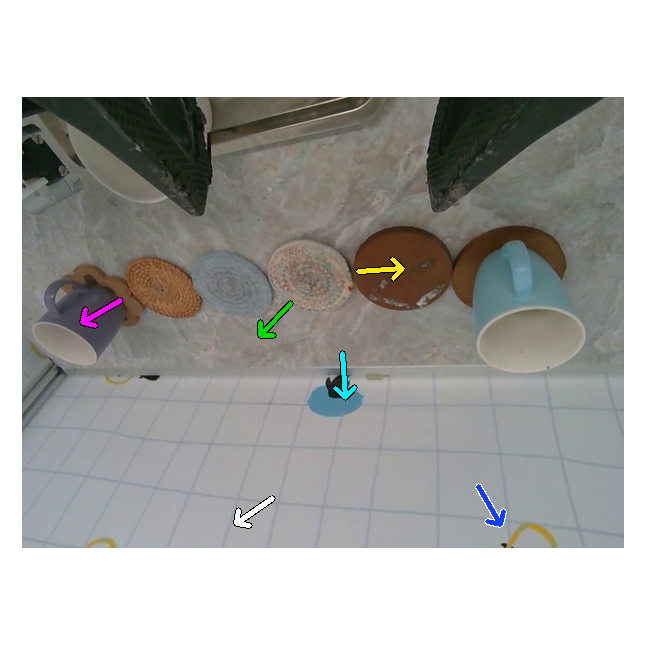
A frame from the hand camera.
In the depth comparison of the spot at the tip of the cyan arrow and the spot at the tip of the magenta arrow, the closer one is the spot at the tip of the magenta arrow.
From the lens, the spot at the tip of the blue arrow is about 415 millimeters away.
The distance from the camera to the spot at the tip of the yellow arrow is 406 millimeters.
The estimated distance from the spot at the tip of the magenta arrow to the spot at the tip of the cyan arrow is 388 millimeters.
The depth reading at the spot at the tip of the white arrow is 491 millimeters.
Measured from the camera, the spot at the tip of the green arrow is 553 millimeters away.
